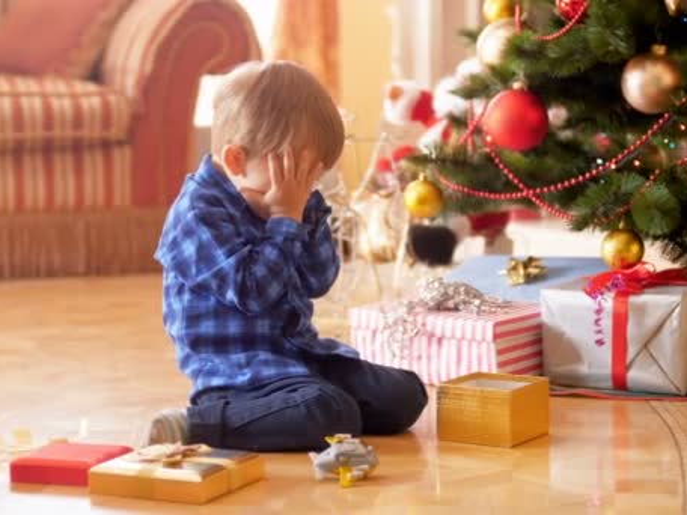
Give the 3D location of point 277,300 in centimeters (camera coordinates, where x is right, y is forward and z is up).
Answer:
(-8, 279, -5)

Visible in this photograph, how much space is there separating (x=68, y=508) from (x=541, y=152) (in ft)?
5.47

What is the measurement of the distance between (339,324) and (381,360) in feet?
2.51

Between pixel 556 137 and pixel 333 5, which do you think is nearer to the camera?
pixel 556 137

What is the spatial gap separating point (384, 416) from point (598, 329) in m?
0.55

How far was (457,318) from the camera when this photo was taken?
335cm

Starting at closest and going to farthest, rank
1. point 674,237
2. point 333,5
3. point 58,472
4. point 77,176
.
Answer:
point 58,472 → point 674,237 → point 77,176 → point 333,5

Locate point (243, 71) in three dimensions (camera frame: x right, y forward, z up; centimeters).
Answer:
(-13, 276, 23)

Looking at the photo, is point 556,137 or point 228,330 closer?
point 228,330

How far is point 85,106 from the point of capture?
17.8 feet

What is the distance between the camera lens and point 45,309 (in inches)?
183

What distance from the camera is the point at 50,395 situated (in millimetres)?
3246

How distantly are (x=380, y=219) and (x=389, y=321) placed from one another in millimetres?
1417

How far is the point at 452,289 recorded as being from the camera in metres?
3.45

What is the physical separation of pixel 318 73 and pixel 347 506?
4.77 metres

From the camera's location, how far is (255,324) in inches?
109

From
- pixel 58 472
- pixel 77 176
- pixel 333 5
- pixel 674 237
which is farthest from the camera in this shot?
pixel 333 5

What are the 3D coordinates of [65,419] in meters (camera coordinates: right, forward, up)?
(-0.38, 2.99, -0.22)

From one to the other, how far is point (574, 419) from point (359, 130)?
14.9ft

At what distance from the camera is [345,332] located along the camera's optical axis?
4110 mm

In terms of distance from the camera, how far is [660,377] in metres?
3.23

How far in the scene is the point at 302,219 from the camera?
2809 millimetres

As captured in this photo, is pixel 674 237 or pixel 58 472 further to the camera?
pixel 674 237
